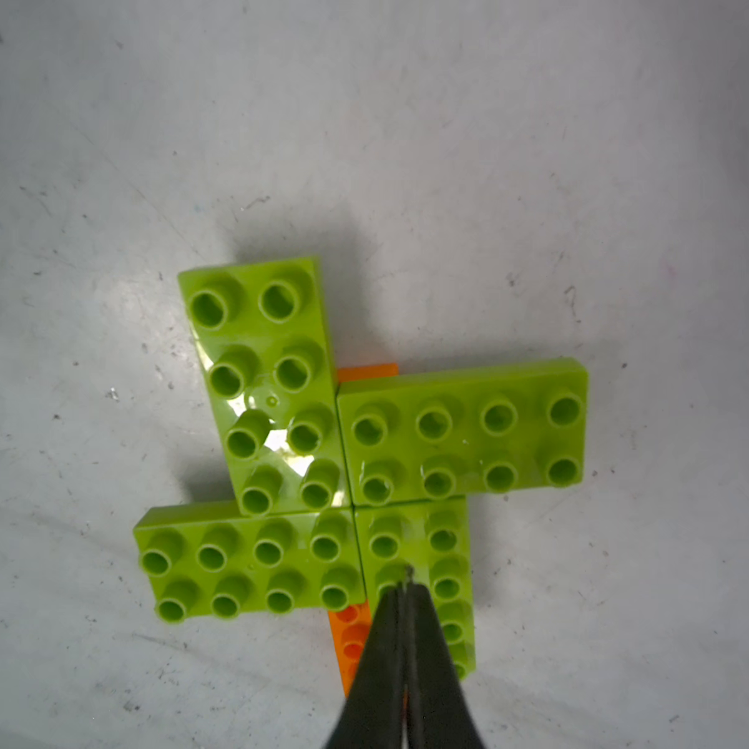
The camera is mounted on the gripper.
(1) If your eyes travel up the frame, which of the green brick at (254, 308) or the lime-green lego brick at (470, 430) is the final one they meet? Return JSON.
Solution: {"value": "the green brick"}
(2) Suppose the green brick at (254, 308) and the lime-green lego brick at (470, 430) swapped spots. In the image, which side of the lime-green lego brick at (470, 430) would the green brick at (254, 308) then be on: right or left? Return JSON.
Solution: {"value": "right"}
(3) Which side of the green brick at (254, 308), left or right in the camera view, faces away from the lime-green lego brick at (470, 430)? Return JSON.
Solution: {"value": "left"}
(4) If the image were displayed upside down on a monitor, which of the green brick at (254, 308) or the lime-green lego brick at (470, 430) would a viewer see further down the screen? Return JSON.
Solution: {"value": "the green brick"}
